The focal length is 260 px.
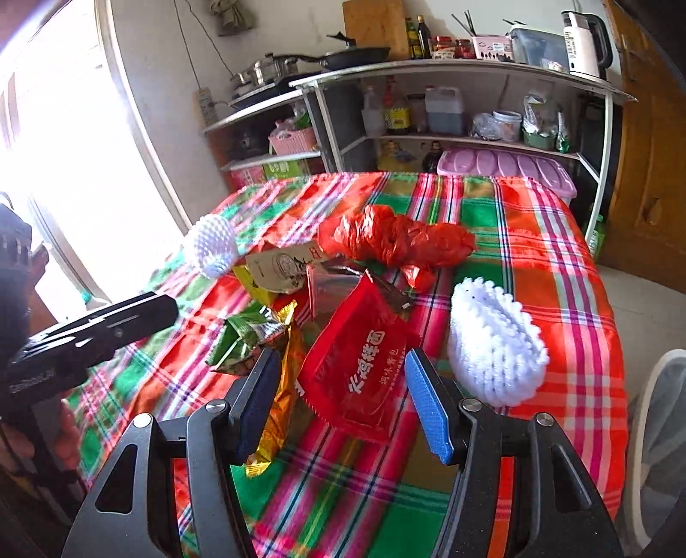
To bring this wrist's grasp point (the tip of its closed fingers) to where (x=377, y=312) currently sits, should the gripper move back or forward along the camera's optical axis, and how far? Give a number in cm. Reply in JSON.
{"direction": "forward", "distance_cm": 4.4}

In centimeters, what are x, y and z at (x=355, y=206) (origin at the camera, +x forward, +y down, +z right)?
(32.0, -10.4, 1.8)

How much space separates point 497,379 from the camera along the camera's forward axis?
4.13 inches

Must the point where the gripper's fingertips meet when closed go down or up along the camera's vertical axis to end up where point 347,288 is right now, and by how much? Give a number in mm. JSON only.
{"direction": "up", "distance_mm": 37}

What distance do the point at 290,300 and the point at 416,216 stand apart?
0.565 feet

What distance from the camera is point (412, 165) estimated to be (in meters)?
1.145

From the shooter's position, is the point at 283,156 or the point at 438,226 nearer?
the point at 438,226

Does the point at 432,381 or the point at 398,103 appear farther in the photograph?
the point at 398,103

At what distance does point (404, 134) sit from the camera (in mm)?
1004

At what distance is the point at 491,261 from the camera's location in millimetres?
210

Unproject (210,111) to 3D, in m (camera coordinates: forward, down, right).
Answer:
(1.049, -0.947, -0.700)

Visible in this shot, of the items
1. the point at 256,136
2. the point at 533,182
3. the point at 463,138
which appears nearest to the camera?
the point at 533,182

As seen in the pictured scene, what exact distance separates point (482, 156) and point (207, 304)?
1.080 metres

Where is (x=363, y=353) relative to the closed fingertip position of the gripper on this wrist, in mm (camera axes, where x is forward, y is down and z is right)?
(27, 3, 12)

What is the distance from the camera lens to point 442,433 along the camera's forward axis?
6.7cm

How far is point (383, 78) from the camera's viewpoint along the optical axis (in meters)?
0.865

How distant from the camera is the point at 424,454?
0.398 ft

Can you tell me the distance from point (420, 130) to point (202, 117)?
1.109 metres

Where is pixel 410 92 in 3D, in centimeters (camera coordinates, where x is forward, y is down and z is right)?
(90.0, -87.0, 30.7)

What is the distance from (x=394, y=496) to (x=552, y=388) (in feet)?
0.384

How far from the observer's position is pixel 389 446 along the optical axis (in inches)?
5.14

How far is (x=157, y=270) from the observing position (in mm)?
354

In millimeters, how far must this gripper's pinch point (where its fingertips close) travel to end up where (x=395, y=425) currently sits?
54

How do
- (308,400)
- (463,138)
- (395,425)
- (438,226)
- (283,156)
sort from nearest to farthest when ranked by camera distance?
(308,400), (395,425), (438,226), (463,138), (283,156)

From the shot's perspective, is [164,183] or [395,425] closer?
[395,425]

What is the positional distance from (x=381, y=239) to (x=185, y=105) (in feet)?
4.646

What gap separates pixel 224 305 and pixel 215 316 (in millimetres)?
15
